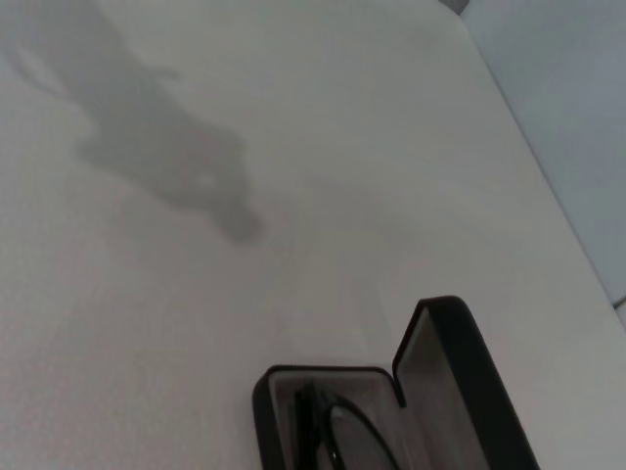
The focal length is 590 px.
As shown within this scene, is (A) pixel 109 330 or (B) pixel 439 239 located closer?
(A) pixel 109 330

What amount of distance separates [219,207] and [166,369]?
0.288 feet

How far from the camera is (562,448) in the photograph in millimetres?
311

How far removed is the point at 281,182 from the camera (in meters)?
0.311

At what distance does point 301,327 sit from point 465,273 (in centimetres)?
13.2

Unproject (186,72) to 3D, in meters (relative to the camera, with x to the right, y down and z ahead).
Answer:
(-0.072, -0.088, 0.322)

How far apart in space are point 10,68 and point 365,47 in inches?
10.97

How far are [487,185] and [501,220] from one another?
0.110 feet

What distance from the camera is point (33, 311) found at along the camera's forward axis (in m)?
0.202

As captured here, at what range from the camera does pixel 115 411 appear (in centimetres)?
19.8

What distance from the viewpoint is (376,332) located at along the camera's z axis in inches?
11.22

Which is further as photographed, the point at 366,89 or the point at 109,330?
the point at 366,89

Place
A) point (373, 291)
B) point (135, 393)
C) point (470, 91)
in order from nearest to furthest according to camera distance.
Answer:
point (135, 393) < point (373, 291) < point (470, 91)

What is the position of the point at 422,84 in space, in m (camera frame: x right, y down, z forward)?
(0.084, -0.124, 0.485)

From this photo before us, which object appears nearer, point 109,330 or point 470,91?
point 109,330

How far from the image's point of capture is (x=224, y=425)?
21.6 cm

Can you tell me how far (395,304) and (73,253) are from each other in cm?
15.7

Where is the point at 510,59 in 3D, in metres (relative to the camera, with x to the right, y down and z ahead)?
(0.178, -0.166, 0.558)

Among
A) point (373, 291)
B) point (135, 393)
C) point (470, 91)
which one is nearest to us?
point (135, 393)

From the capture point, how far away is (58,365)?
196mm

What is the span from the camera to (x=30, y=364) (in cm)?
19.2

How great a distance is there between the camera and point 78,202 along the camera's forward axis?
0.238 metres

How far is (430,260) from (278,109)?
126 millimetres
